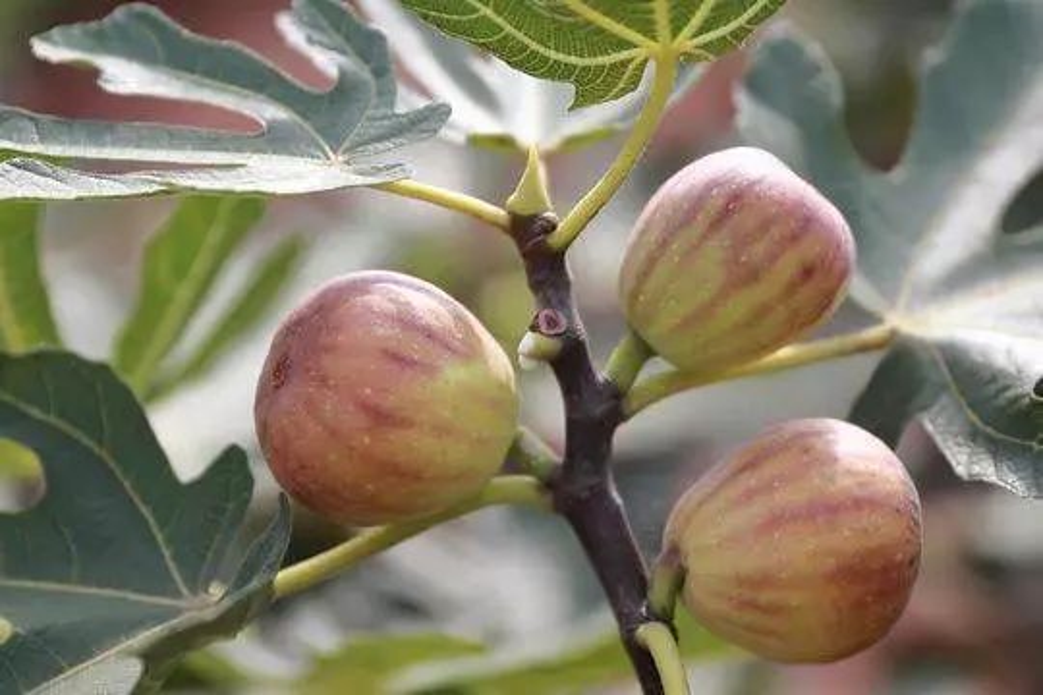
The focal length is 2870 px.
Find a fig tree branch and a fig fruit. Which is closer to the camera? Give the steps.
Fig tree branch: pixel (758, 367), depth ≈ 52.7 cm
Fig fruit: pixel (383, 400), depth ≈ 47.0 cm
Compare the depths: 47.0 < 52.7
Closer: fig fruit
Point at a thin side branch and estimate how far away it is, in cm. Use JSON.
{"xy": [402, 533], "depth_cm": 50.3}
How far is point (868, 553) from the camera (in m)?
0.47
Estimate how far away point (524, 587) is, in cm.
75.9
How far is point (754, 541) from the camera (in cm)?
47.9
